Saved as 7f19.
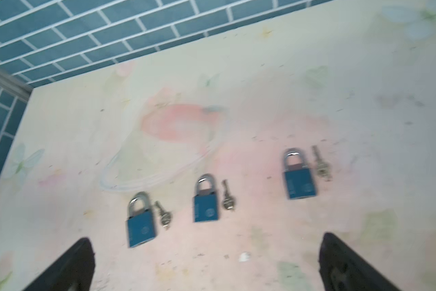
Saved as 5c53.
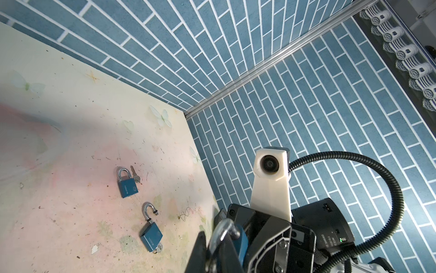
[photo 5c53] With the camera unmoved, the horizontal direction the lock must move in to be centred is right.
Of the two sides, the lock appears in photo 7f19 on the right.
